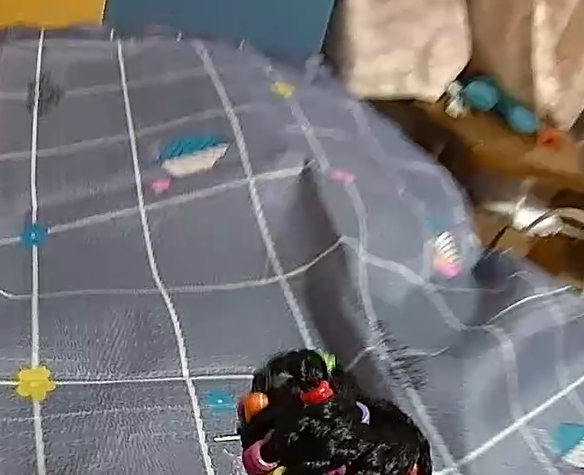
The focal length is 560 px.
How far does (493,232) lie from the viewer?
42.05 inches

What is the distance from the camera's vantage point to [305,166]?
1.773 ft

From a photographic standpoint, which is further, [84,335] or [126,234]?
[126,234]

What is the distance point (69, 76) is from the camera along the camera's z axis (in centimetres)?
62.3

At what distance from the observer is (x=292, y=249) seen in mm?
499

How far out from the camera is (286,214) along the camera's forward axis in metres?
0.52

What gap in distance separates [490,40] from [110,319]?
0.94 meters

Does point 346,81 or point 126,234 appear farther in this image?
point 346,81

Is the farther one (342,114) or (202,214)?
(342,114)

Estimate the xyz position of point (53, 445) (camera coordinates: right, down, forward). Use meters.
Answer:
(-0.146, 0.118, 0.295)

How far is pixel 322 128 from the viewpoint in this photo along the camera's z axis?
645 mm

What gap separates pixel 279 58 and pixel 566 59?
843 mm

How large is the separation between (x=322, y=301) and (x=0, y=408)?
265 millimetres

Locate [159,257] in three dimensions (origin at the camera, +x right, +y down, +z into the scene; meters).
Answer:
(-0.116, 0.015, 0.479)

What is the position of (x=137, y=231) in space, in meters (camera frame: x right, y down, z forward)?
(-0.140, -0.009, 0.492)

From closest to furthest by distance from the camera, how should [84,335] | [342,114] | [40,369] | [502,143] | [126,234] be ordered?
[40,369] < [84,335] < [126,234] < [342,114] < [502,143]

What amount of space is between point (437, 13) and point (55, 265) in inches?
32.45

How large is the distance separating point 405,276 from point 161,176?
25.4 cm

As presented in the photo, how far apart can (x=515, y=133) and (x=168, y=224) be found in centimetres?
79.5

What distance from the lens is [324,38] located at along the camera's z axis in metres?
0.96

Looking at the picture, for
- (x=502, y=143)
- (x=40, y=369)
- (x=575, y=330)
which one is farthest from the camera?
(x=502, y=143)

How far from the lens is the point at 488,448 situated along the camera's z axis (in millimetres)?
398

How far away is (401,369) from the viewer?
1.390 feet
